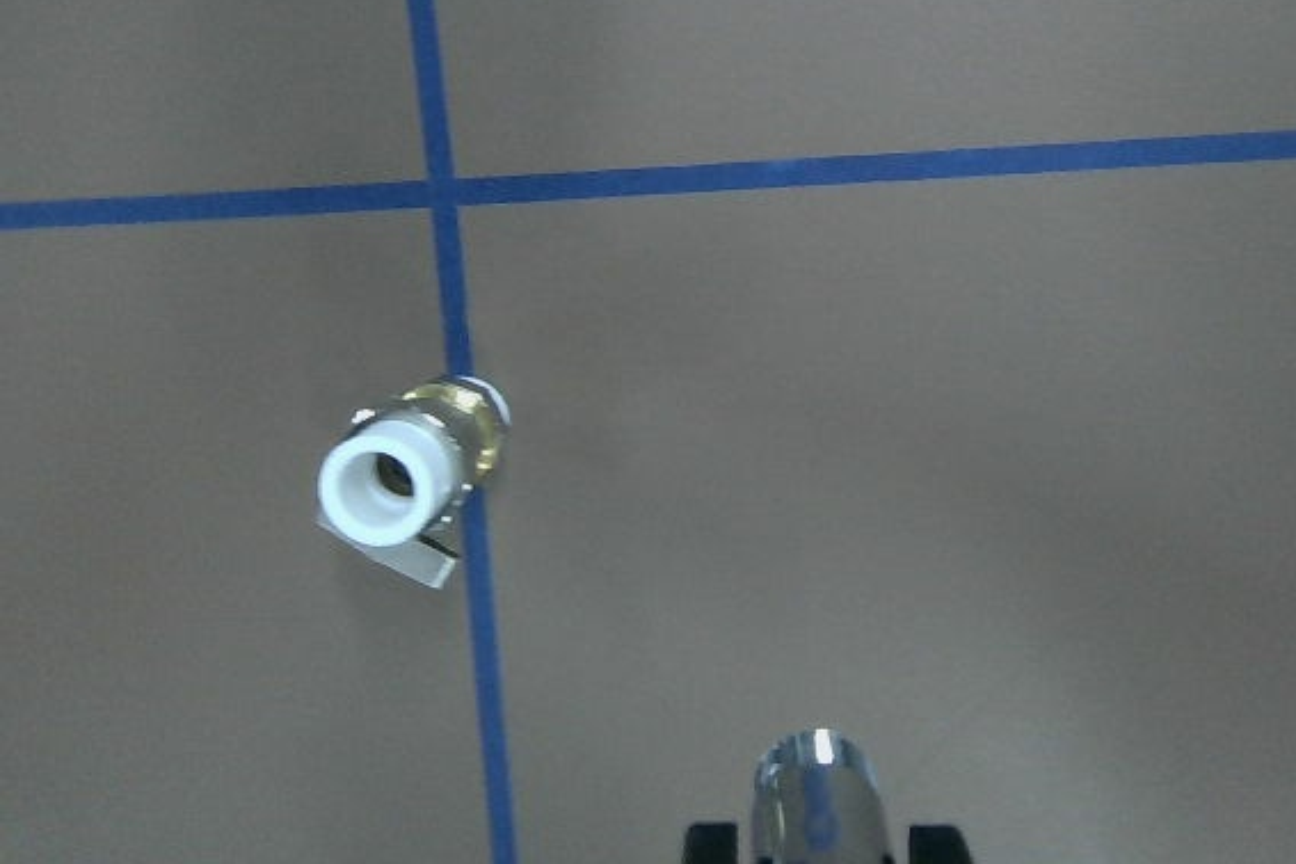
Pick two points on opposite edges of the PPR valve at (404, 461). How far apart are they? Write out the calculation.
Actual size ~ 4.0 cm
Endpoints: (346, 436), (472, 490)
Size in the image = sqrt((472 - 346)**2 + (490 - 436)**2) = 137 px
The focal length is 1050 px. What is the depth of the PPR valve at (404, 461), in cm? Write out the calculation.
Distance from the camera = focal length * actual size / size in the image = 1050 * 4.0 / 137 = 30.7 cm
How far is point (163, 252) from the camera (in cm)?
39.2
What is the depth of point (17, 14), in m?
0.38
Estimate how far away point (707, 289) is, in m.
0.38
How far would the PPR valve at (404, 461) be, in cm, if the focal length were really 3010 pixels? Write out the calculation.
Distance from the camera = focal length * actual size / size in the image = 3010 * 4.0 / 137 = 87.9 cm
